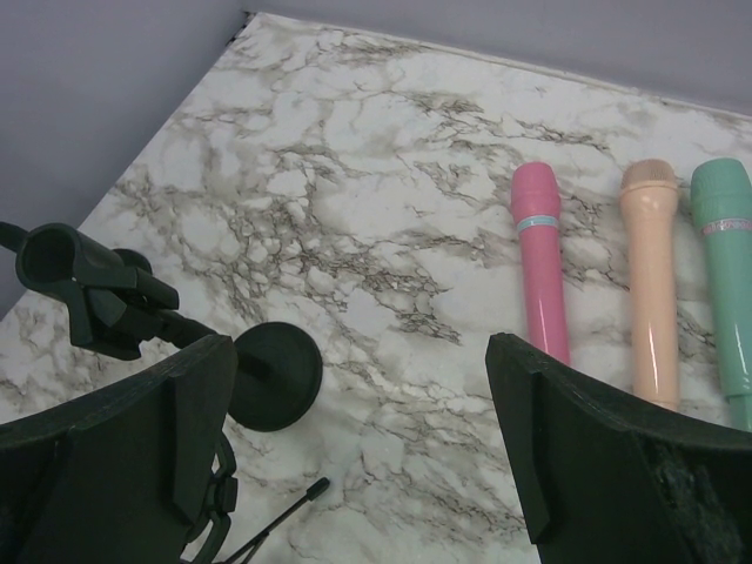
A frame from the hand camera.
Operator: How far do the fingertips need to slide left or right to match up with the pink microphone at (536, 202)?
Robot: right: 15.2cm
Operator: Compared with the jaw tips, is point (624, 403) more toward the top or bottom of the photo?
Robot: bottom
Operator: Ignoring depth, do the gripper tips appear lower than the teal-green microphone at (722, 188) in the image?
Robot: yes
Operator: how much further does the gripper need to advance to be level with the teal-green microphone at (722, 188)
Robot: 22.3cm
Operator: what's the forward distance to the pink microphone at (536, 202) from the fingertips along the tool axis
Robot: 24.6cm
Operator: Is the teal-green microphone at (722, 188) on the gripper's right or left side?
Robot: right
